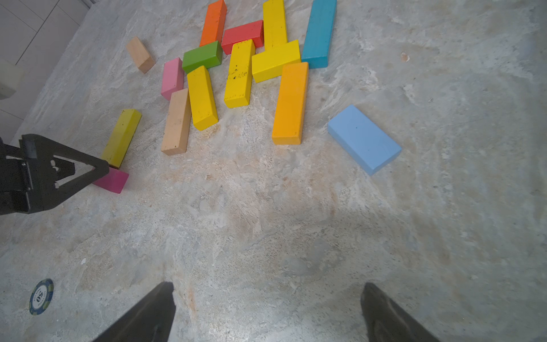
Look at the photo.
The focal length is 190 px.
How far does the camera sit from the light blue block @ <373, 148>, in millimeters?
166 mm
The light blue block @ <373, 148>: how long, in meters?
0.061 m
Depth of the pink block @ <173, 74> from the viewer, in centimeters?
30.1 cm
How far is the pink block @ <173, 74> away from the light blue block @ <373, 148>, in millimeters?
302 mm
